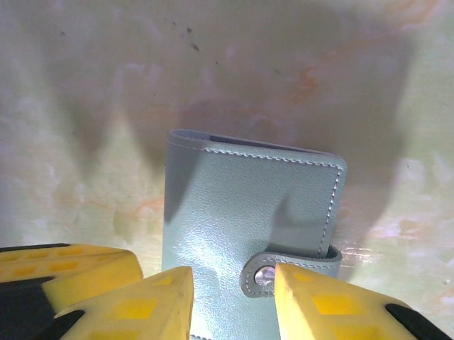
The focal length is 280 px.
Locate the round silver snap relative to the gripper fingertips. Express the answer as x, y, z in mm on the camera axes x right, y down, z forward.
(13, 8, 21)
